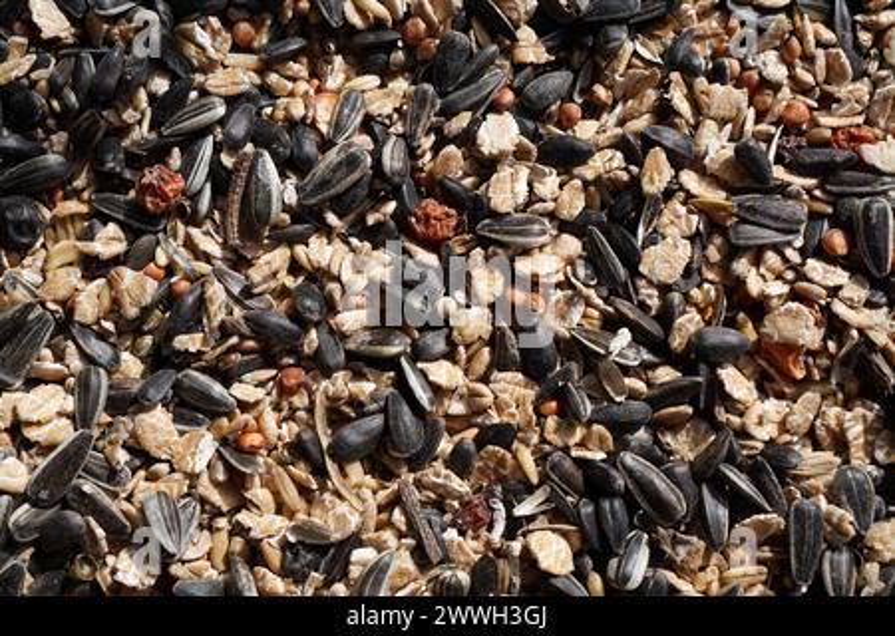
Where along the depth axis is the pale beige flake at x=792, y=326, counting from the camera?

26.3 centimetres

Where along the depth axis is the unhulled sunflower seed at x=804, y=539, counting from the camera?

26.3 centimetres

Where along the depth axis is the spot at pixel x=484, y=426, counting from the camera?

26.4 centimetres

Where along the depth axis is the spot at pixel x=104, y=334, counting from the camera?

26.4 centimetres

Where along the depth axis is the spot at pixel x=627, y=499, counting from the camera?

26.3 centimetres

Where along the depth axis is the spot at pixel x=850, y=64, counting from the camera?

27.2 centimetres

